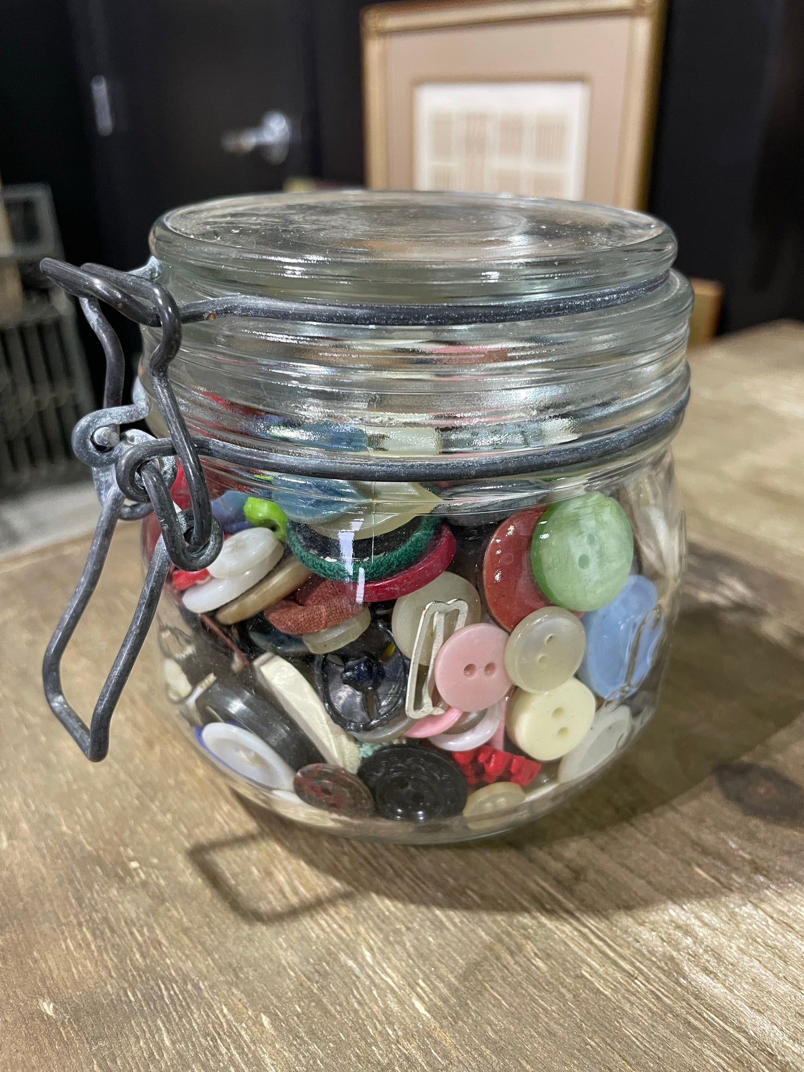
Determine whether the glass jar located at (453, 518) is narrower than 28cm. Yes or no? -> yes
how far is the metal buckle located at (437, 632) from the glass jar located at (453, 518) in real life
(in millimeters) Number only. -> 21
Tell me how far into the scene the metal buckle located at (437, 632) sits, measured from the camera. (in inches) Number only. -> 8.2
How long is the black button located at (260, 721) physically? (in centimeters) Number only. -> 2.5
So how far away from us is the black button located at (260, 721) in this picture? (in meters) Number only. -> 0.219
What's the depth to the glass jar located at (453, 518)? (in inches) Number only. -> 8.3
